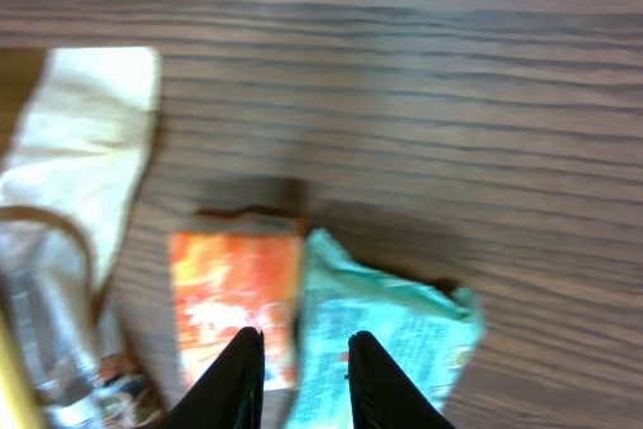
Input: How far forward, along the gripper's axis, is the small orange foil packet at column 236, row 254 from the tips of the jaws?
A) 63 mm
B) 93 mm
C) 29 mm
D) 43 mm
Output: A) 63 mm
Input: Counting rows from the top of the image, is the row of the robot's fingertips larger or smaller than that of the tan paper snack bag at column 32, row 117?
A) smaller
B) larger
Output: B) larger
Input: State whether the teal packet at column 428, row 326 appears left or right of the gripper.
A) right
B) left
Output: A) right
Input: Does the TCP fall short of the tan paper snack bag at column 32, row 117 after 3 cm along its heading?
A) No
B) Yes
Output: B) Yes
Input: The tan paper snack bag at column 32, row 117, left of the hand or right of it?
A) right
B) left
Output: B) left
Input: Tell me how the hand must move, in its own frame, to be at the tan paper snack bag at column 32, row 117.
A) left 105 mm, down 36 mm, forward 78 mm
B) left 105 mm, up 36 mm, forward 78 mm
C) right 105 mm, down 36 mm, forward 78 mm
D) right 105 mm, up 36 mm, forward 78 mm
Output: B) left 105 mm, up 36 mm, forward 78 mm
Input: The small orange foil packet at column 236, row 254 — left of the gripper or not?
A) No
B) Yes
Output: B) Yes
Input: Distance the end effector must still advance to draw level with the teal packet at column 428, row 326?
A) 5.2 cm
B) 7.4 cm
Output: A) 5.2 cm
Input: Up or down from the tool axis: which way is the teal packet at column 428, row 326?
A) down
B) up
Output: A) down
